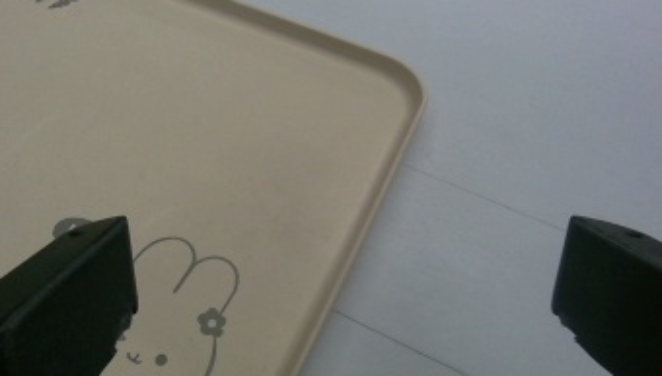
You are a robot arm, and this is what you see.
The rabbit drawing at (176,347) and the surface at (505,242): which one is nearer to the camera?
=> rabbit drawing at (176,347)
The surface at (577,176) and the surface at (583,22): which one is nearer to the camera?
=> surface at (577,176)
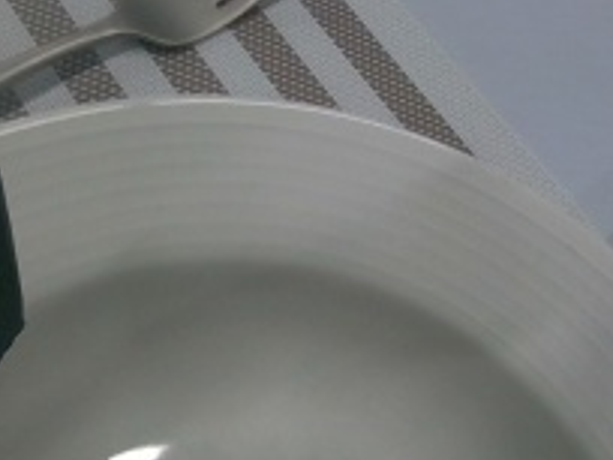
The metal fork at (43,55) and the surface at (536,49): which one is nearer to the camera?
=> metal fork at (43,55)
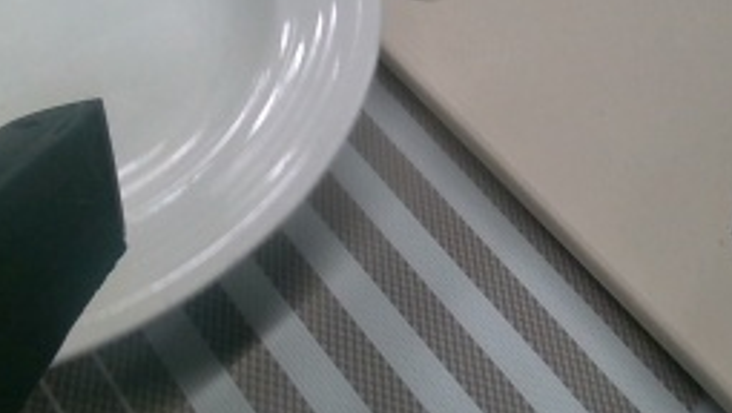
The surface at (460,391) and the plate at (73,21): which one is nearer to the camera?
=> surface at (460,391)
